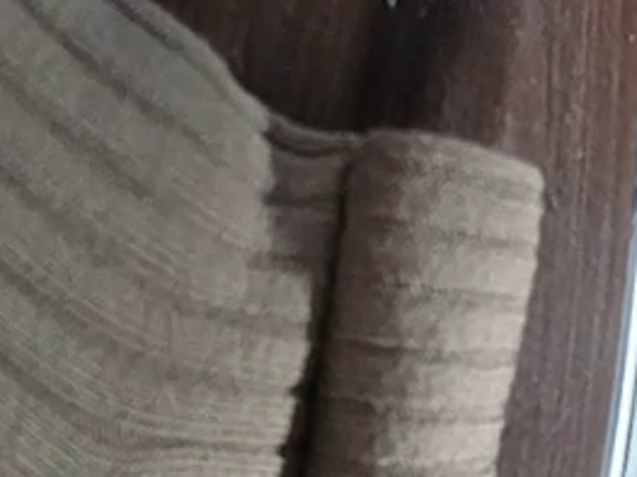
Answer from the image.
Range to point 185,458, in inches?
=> approximately 3.0 in
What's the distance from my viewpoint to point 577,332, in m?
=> approximately 0.182 m
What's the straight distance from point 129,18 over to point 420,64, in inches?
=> approximately 2.3 in
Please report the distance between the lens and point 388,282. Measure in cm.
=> approximately 8.7 cm
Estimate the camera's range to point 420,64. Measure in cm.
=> approximately 12.0 cm
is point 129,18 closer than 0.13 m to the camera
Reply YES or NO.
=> YES
